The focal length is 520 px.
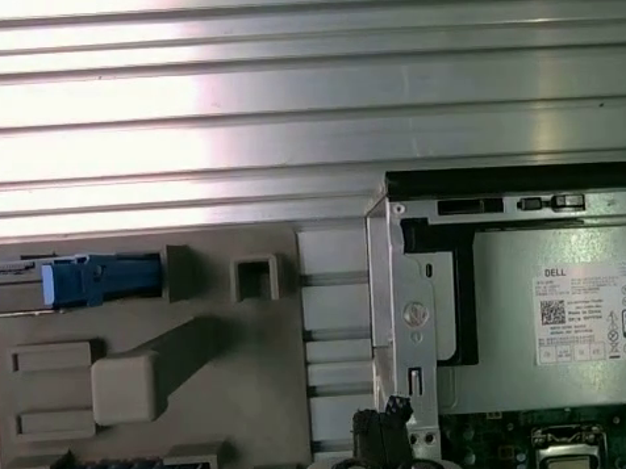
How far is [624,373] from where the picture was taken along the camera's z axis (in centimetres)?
21.0

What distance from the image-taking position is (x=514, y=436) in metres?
0.347

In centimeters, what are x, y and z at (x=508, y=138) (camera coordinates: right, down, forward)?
(14.3, -7.0, 37.0)

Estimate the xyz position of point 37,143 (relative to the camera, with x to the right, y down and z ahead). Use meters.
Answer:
(-0.200, -0.066, 0.389)

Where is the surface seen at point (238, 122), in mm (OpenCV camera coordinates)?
(-53, -81, 381)

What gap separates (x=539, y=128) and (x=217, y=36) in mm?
245

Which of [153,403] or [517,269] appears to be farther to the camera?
[153,403]

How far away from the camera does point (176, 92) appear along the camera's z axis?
383mm

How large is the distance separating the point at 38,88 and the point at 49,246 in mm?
116

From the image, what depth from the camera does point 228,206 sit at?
0.380 meters

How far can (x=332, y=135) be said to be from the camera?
0.377 meters

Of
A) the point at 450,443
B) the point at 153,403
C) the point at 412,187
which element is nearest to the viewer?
the point at 412,187

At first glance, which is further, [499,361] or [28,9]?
[28,9]

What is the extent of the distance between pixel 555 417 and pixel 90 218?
357 millimetres

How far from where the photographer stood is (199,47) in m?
0.383

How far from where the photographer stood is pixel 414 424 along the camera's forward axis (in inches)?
7.95

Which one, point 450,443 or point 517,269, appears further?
point 450,443

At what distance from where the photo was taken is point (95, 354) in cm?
37.0

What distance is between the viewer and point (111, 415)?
0.235 meters

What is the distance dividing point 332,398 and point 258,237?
0.127 meters

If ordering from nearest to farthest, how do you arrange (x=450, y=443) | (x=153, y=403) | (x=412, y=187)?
(x=412, y=187), (x=153, y=403), (x=450, y=443)

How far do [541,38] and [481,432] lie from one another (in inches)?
11.25
